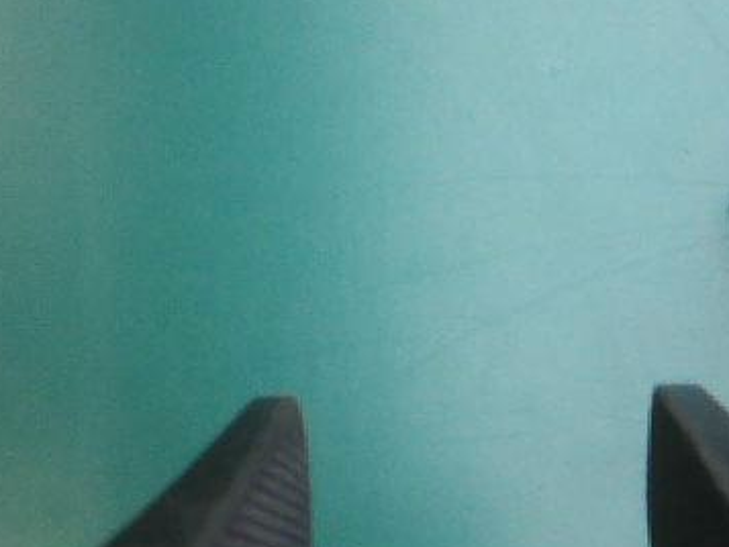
71 centimetres: is the surface at <248, 247> farther than that from the camera? (Y/N) -> N
what is distance of the surface at <627, 456> to the camera
Use cm. No need to be exact. Spell it out. -> Thirty centimetres
What's the z-distance of the surface at <29, 513> from the camera, in cm? No need to be exact. Spell it out. -> Thirty centimetres
How far is the surface at <435, 139> from me, looking through this camera, in cm? No need to be exact. Spell it out. -> Thirty-two centimetres
Checking: how far is the surface at <685, 125> from my camera right now, in cm? No need to be exact. Spell it out. -> Thirty-two centimetres
Give me the range from the camera to the surface at <464, 482>. Use cm. No need to be exact. Spell it out. -> Thirty centimetres
How far from the camera would you say the surface at <648, 327> is, in cm? No need to be exact. Spell it out. -> Thirty-one centimetres
